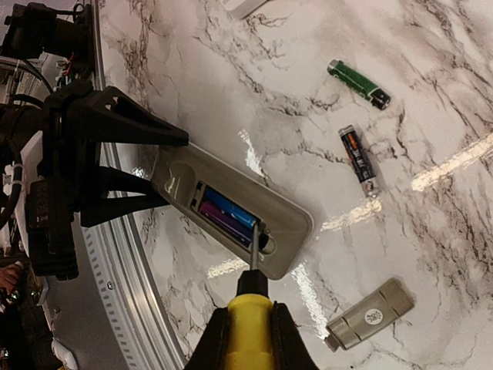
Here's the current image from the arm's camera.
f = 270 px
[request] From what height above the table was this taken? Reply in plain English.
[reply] It's 16.0 centimeters up.
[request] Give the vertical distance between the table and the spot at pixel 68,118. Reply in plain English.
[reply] Its height is 10.0 centimeters.
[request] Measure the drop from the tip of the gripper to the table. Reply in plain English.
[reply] The tips are 7.9 centimeters up.
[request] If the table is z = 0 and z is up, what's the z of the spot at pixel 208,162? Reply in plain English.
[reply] It's 1.5 centimeters up.
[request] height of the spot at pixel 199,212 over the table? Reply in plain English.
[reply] Its height is 1.7 centimeters.
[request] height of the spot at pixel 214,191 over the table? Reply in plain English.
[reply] Its height is 1.7 centimeters.
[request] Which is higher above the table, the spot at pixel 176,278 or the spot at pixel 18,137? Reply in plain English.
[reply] It's the spot at pixel 18,137.
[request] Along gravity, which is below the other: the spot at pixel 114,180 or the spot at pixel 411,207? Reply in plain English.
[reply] It's the spot at pixel 411,207.
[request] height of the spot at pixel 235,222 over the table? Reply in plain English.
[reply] Its height is 1.6 centimeters.
